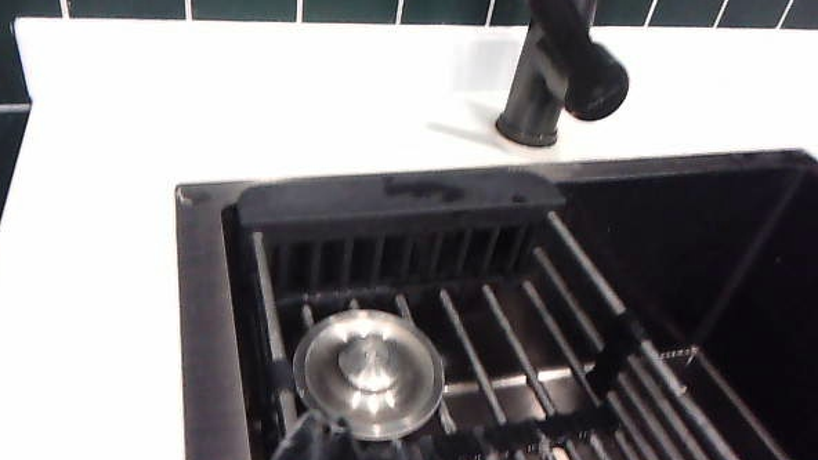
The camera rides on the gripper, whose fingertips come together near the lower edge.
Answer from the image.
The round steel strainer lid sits 13.7 inches from the camera.
